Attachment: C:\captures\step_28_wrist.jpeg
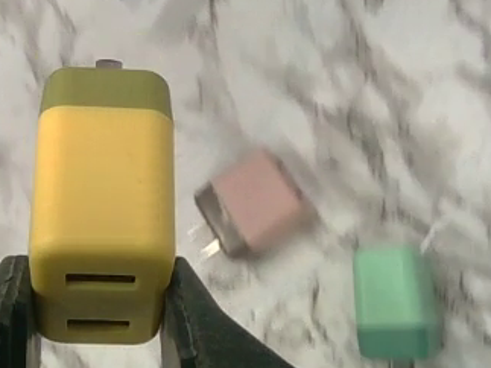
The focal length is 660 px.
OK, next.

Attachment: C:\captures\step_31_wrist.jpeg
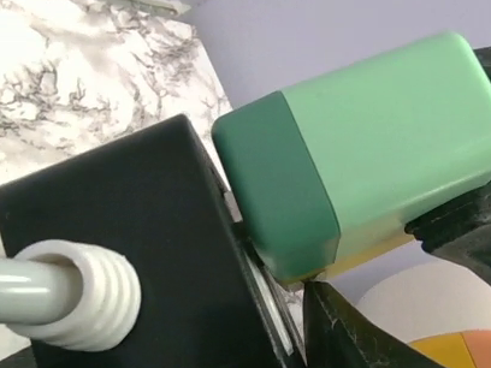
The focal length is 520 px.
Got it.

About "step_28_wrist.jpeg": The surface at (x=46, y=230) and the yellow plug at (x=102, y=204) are 11 millimeters apart.
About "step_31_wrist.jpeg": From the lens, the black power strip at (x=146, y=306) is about 73 millimeters away.
